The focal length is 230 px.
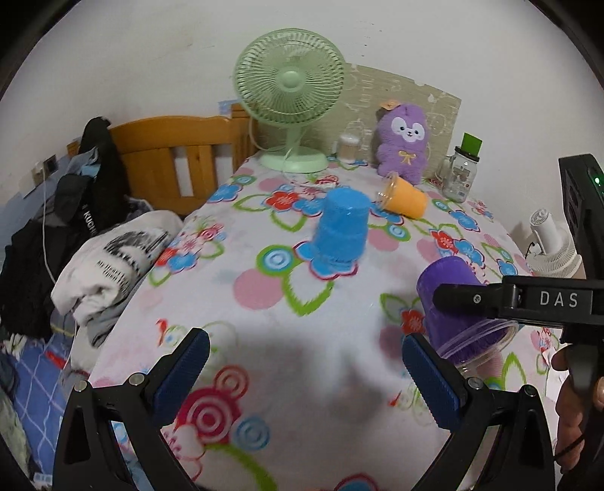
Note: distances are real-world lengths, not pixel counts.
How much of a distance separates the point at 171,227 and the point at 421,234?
58.0 centimetres

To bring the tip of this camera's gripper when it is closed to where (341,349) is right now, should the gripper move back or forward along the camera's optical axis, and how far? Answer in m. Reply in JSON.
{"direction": "forward", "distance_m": 0.079}

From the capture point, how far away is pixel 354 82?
1.537 ft

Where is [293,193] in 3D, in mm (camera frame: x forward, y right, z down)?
(424, -20, -132)

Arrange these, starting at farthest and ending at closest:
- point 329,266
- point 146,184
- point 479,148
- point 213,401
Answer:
point 146,184
point 479,148
point 329,266
point 213,401

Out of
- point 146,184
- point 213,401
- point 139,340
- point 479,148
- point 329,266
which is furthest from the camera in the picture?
point 146,184

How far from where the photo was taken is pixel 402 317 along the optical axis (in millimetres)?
240

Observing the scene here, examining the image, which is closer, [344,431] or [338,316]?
[344,431]

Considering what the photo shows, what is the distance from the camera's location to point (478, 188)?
59.6cm

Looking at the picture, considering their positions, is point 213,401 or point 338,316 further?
point 338,316

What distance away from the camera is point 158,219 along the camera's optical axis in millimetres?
526

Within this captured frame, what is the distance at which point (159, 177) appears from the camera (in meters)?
0.675

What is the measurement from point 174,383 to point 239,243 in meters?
0.250

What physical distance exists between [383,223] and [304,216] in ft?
0.444

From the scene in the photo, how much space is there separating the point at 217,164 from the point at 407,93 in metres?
0.612

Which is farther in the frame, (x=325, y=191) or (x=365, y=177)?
(x=365, y=177)

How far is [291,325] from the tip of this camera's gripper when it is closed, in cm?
9.9

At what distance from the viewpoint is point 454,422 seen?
5.4cm

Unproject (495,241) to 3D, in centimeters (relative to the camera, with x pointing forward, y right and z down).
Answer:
(39.5, 43.2, -5.0)

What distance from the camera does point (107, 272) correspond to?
1.024 ft

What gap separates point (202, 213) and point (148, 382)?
0.337 meters

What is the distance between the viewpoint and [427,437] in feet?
0.466

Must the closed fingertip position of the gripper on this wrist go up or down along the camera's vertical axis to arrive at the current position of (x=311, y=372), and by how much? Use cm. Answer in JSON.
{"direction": "down", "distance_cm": 6.2}

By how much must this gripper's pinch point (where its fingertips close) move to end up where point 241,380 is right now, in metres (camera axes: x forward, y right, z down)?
(0.047, -0.055, 0.066)

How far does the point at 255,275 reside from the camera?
26.7 centimetres

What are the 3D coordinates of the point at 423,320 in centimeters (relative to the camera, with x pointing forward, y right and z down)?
(23.8, 13.8, 6.5)

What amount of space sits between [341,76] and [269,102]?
0.149m
